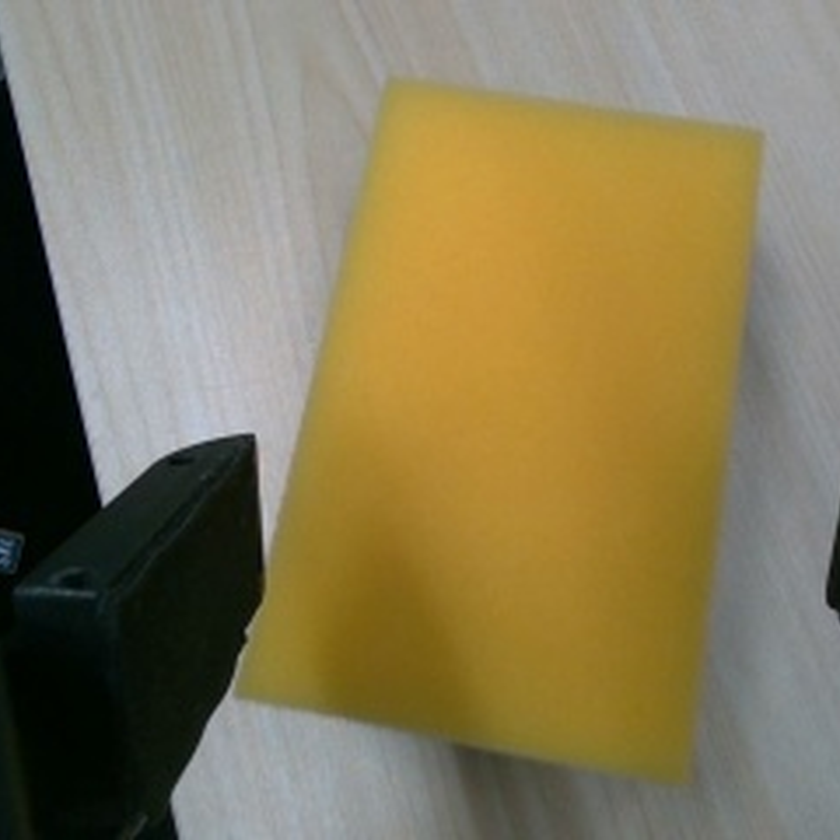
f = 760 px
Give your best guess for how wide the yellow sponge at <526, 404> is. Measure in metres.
0.067 metres
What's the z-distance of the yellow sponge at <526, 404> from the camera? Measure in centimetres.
I'd say 12.4 centimetres.
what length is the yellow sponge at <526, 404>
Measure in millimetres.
My estimate is 108 millimetres.
